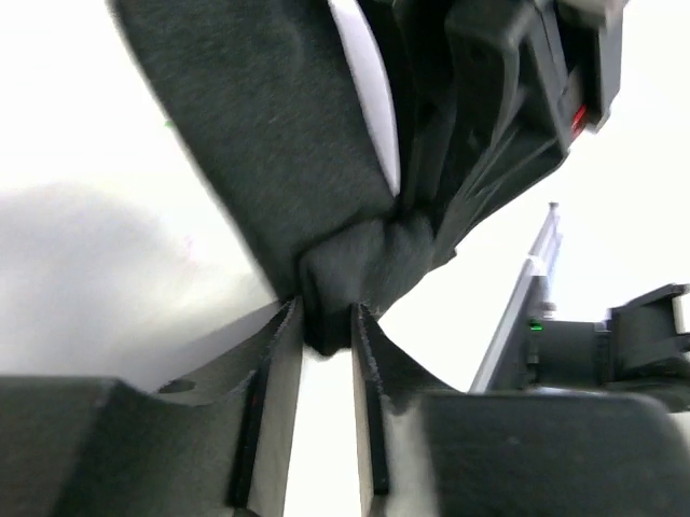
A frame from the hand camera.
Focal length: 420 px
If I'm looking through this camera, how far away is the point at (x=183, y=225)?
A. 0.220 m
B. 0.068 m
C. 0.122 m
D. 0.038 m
C.
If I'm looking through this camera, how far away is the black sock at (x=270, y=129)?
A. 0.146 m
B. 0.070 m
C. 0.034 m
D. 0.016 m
A.
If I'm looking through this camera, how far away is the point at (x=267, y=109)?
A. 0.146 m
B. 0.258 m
A.
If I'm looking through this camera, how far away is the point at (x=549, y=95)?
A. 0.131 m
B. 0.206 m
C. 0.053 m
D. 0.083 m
A.
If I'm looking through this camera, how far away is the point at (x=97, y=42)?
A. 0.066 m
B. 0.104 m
B.
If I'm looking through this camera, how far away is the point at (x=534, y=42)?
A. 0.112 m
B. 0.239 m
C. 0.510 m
A.
